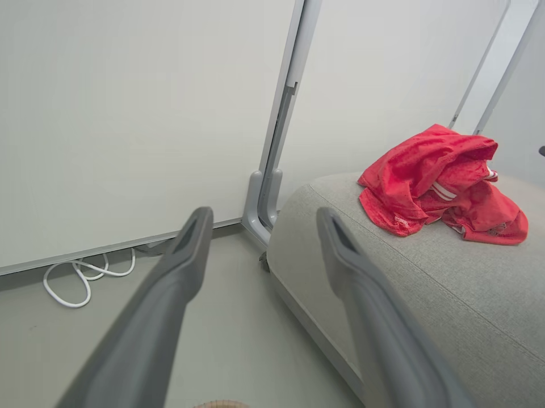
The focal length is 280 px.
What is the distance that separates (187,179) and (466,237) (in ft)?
1.939

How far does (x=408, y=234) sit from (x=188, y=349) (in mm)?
476

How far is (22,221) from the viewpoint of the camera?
523 millimetres

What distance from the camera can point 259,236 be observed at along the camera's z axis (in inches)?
32.92

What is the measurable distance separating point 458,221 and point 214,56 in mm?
564

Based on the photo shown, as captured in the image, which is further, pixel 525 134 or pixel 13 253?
pixel 525 134

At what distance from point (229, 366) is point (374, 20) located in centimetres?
94.9

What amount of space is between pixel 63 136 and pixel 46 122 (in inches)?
1.35

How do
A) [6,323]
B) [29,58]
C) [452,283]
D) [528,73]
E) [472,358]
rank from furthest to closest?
[528,73], [6,323], [29,58], [452,283], [472,358]

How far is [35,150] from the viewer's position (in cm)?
47.7

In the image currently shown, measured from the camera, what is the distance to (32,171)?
49.1 centimetres

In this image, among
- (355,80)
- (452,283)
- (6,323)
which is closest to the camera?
(452,283)

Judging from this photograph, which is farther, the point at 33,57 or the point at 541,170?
the point at 541,170

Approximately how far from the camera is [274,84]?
697 mm

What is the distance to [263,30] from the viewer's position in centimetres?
60.7

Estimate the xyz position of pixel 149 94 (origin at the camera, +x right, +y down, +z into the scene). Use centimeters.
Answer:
(-24.4, -21.9, 53.9)

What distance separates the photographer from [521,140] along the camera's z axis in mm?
1125

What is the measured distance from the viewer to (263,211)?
0.919 m

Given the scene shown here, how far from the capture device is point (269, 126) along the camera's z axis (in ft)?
2.489

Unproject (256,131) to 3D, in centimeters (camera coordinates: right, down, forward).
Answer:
(-4.3, -19.6, 74.1)

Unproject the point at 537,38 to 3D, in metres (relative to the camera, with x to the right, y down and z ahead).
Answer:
(1.063, -0.666, 1.022)

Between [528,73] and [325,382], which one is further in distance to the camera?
[528,73]

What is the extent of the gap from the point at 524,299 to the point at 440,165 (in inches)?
8.22
